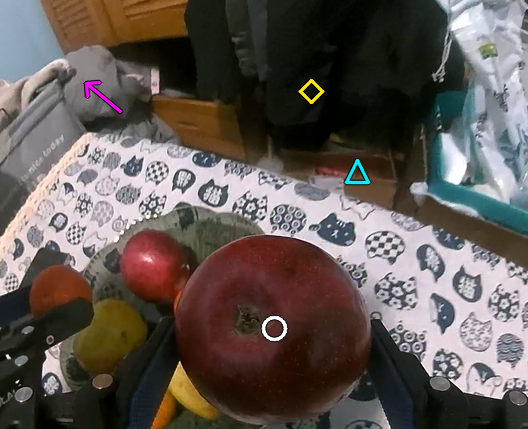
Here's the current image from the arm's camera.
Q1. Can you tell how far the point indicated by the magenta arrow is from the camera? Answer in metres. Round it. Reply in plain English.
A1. Looking through the camera, the point indicated by the magenta arrow is about 0.61 m away.

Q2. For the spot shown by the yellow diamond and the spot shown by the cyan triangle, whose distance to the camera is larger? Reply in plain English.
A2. In this photo, of the spot shown by the yellow diamond and the spot shown by the cyan triangle, the more distant one is the spot shown by the cyan triangle.

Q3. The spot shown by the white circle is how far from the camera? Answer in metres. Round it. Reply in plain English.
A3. In camera coordinates, the spot shown by the white circle has a depth of 0.08 m.

